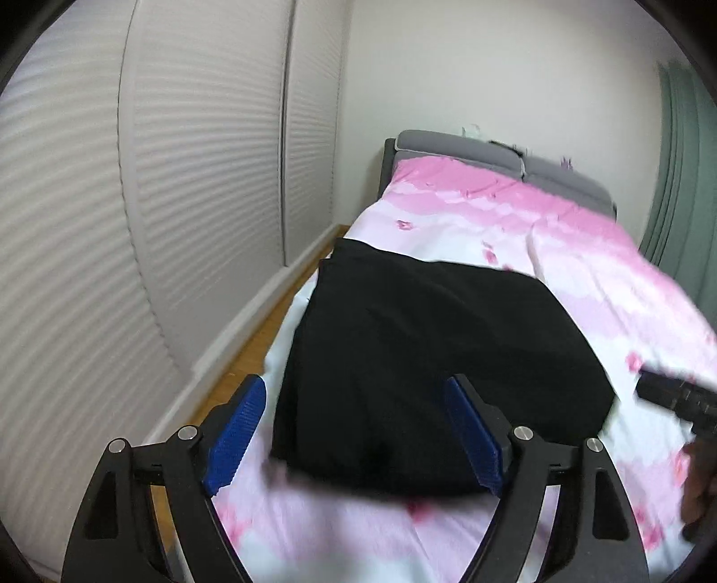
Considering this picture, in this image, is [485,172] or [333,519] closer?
[333,519]

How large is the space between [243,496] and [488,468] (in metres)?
0.17

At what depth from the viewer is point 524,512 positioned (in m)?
0.04

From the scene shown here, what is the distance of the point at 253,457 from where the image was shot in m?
0.17

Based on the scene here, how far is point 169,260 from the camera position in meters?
0.66

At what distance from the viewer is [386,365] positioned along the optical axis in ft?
0.65

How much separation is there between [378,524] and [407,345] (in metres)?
0.14

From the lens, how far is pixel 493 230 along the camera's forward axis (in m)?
0.71

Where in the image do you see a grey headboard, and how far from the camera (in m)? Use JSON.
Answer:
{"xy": [493, 155], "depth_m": 1.477}

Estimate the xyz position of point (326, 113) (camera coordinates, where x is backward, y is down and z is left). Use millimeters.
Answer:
(-1503, -1270, 187)

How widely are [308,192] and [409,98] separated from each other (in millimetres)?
1089

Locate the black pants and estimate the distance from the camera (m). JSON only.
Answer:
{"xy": [430, 354], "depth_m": 0.206}

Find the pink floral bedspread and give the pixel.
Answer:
(605,269)

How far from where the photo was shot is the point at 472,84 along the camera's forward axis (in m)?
1.41

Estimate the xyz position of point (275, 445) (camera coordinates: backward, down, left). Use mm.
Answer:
(-155, 91, 51)

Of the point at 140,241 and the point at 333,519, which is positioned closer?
the point at 333,519

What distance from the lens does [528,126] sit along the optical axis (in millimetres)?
1445

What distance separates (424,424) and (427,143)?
72.60 inches

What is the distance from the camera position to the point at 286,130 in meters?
1.10

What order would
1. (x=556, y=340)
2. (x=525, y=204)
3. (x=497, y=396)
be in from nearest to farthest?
(x=497, y=396) < (x=556, y=340) < (x=525, y=204)
